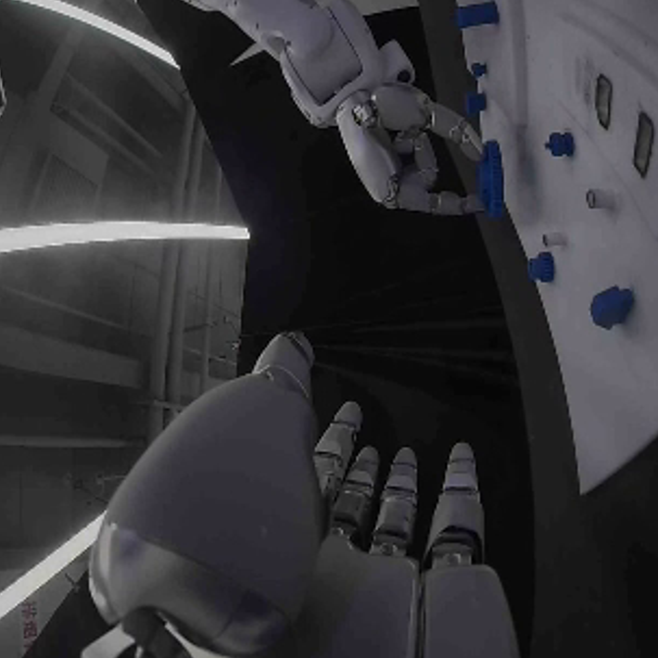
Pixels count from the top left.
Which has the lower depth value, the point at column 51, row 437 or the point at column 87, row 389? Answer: the point at column 51, row 437
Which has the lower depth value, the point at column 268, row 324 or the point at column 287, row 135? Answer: the point at column 287, row 135
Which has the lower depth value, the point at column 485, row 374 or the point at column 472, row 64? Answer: the point at column 472, row 64
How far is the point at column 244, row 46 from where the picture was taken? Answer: 1.13 m
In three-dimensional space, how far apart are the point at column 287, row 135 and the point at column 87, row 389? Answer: 2.21 m
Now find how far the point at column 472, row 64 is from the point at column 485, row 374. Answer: 0.87 m
